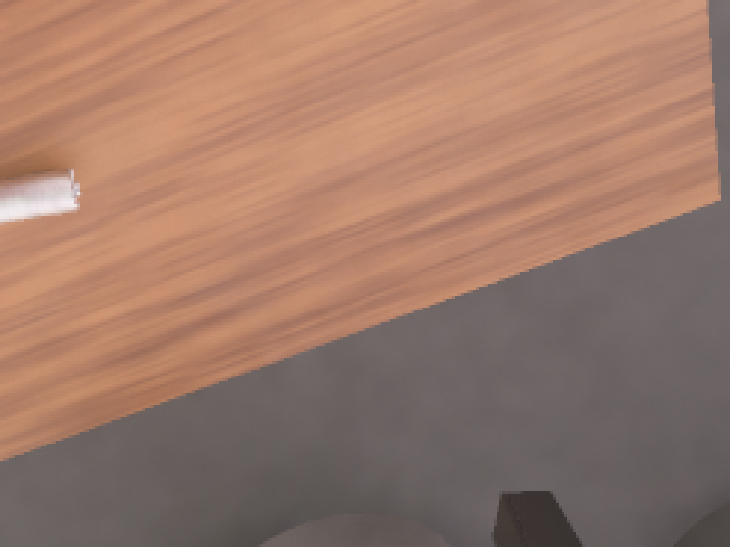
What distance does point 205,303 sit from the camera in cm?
26.0

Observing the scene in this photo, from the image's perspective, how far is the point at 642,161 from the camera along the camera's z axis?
0.271 m

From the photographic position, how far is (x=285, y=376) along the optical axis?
0.936ft

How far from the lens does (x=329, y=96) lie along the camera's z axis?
0.233 meters

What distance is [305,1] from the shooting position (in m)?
0.217

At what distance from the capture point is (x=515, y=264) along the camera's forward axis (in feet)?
0.923

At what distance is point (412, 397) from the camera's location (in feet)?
0.997
